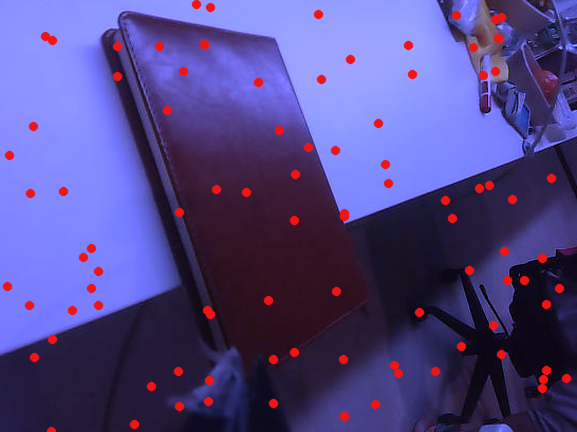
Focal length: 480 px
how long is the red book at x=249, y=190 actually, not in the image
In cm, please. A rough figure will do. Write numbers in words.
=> twenty-one centimetres
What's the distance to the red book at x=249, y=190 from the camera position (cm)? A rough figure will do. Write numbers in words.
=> thirty centimetres
